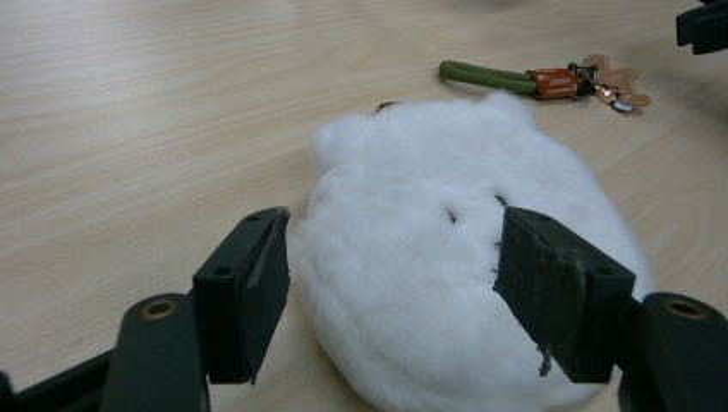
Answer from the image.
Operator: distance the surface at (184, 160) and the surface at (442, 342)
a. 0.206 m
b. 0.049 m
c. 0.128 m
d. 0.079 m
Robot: c
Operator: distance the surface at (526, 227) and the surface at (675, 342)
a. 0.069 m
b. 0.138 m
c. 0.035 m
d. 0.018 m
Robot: c
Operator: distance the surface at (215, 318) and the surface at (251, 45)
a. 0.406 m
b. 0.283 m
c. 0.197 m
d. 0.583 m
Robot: c
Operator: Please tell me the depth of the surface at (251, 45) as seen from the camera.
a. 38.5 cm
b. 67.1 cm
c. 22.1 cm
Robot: c
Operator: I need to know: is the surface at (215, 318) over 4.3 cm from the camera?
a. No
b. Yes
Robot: b
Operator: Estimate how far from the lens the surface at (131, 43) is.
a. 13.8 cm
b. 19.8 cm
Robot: b
